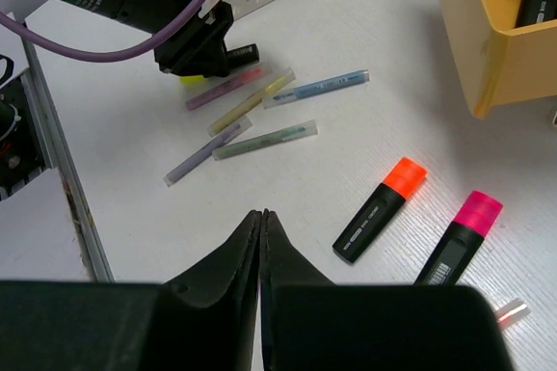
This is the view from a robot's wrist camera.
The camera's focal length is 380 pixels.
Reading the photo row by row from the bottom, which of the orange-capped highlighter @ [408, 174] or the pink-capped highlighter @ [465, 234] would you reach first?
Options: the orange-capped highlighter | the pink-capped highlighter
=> the pink-capped highlighter
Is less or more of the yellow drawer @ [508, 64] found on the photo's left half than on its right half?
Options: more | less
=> less
